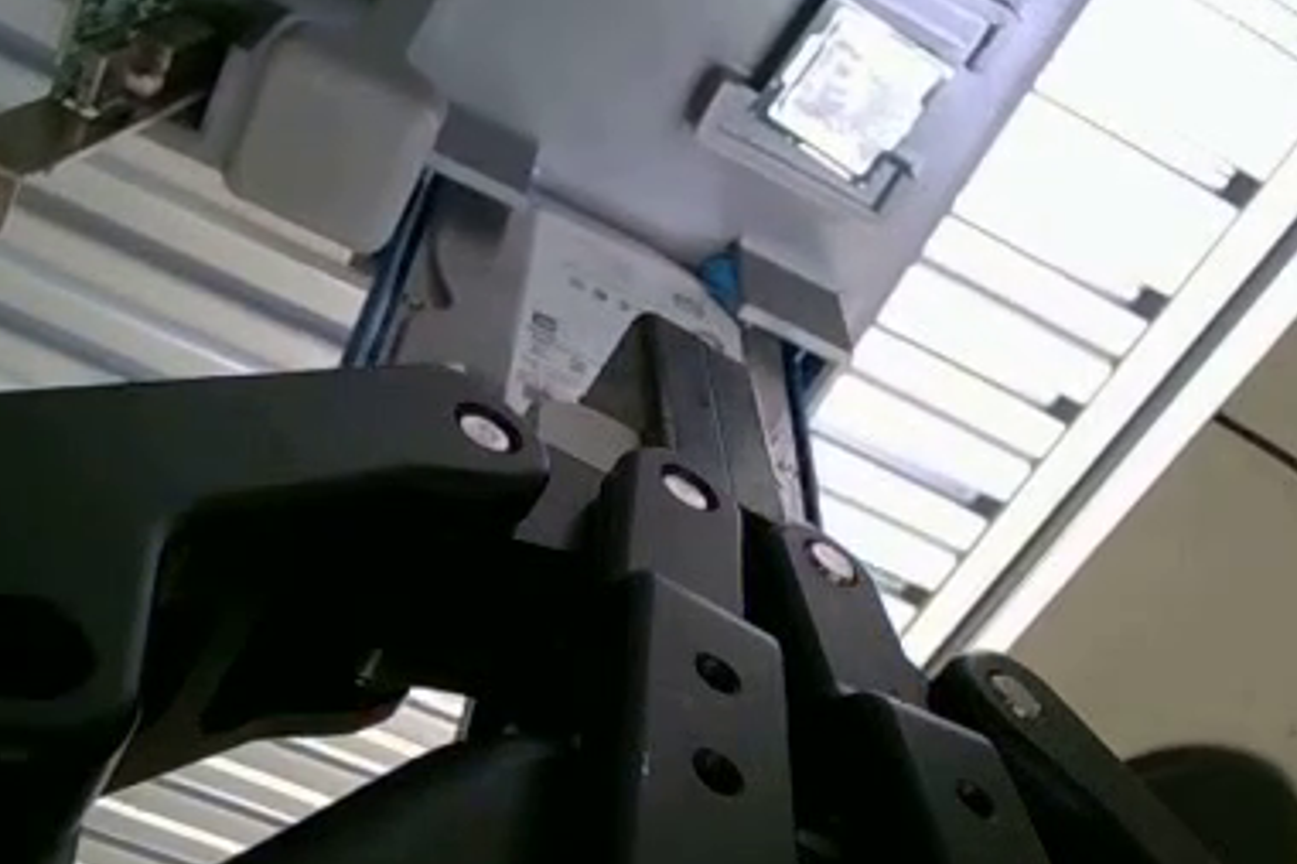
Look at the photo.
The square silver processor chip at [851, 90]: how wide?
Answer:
3.5 centimeters
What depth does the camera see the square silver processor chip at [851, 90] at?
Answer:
33.5 centimeters
